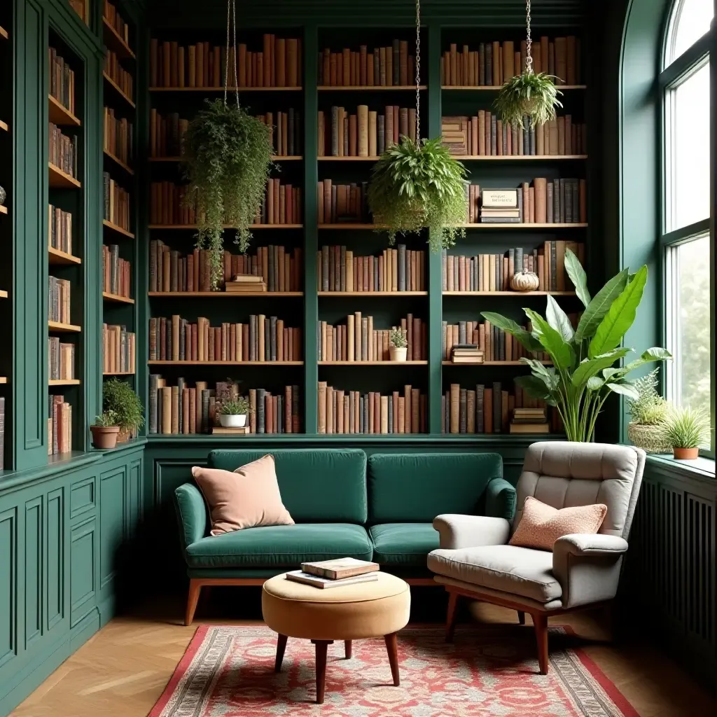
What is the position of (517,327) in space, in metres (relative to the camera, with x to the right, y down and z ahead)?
(0.93, -0.18, 4.91)

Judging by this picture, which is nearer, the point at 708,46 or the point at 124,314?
the point at 708,46

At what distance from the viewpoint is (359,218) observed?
5.31 meters

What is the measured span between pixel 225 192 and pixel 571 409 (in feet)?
7.59

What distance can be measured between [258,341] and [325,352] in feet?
1.41

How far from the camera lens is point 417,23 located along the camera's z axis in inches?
199

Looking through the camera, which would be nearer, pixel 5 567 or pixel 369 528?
pixel 5 567

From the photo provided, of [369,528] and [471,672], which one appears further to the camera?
[369,528]

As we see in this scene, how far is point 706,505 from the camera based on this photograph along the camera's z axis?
3.66 m

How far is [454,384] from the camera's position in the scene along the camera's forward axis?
5379 mm

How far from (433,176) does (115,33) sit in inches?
77.7

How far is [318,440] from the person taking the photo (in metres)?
5.16

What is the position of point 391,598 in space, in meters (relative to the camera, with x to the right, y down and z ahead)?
(0.13, 0.97, 3.38)

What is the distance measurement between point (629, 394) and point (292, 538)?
1963mm

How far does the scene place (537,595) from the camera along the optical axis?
3662mm

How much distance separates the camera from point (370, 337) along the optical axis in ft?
17.5

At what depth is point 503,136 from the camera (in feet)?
17.4

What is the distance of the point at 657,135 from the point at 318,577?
321 centimetres

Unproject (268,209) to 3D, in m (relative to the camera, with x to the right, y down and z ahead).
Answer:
(-0.57, -0.94, 5.30)

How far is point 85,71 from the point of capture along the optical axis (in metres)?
4.34

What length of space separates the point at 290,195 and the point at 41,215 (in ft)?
6.12

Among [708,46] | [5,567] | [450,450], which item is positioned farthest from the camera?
[450,450]

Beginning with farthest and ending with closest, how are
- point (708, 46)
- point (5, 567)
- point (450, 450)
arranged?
point (450, 450) > point (708, 46) > point (5, 567)
